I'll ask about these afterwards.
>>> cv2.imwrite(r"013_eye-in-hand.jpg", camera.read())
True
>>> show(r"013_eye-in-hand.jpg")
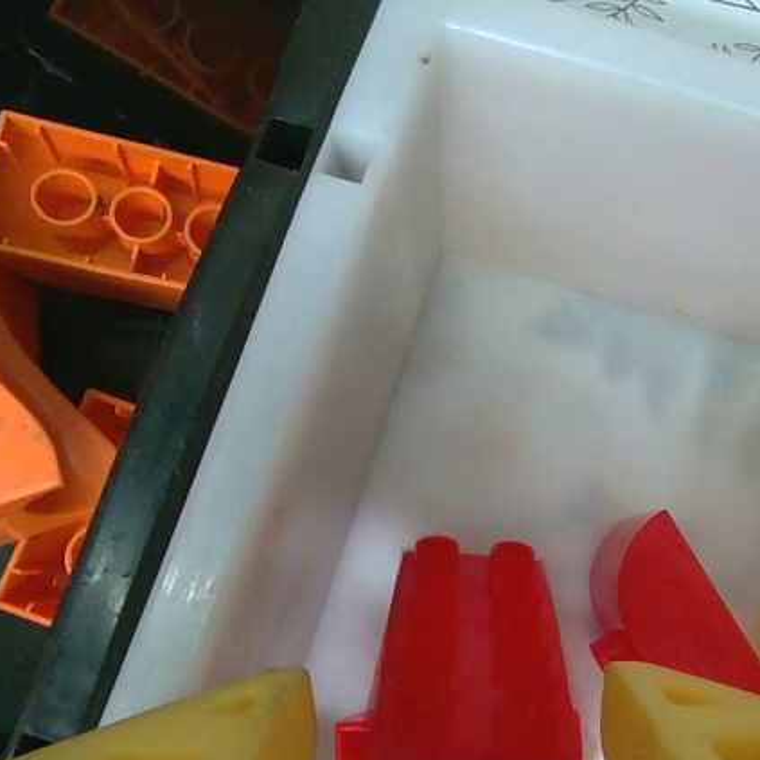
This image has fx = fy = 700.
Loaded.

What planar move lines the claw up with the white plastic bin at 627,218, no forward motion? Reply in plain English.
Slide 0.035 metres to the right and 0.051 metres up.

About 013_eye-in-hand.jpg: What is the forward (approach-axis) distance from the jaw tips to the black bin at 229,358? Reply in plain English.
The black bin at 229,358 is 0.021 metres ahead.

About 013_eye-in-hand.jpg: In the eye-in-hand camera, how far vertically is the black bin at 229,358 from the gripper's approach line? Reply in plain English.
Roughly 0.040 metres up.

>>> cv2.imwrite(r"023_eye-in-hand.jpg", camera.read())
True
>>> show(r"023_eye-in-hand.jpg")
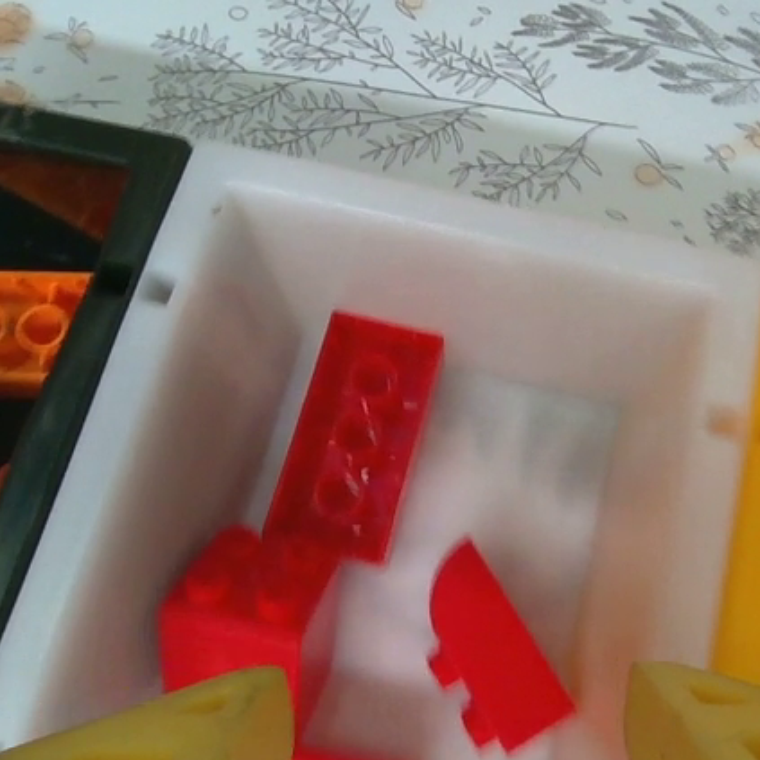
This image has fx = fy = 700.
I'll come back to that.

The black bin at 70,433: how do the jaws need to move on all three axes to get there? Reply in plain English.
Move 0.072 metres to the left, 0.016 metres up and 0.049 metres forward.

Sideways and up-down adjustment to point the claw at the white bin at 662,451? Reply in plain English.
Jog 0.044 metres to the right and 0.005 metres up.

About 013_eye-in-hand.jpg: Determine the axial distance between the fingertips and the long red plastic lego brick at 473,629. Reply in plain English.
0.020 metres from the fingertips.

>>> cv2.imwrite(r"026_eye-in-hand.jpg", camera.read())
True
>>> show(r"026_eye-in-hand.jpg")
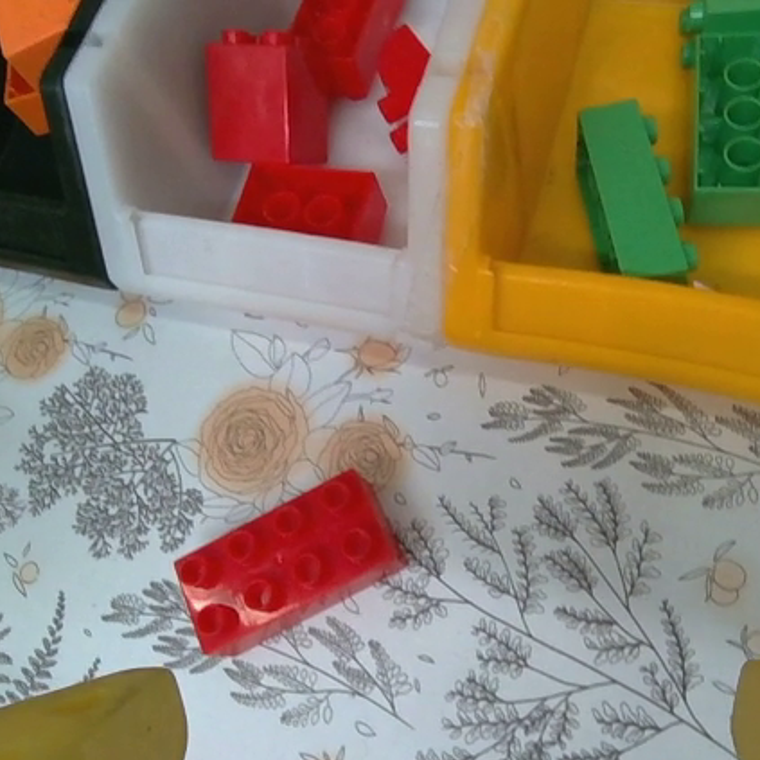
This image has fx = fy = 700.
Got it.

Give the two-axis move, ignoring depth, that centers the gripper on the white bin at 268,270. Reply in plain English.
You'd go 0.058 metres to the left and 0.024 metres up.

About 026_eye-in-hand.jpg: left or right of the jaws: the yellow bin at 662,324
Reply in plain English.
Right.

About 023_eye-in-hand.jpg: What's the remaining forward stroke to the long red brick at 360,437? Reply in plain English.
About 0.095 metres along the axis.

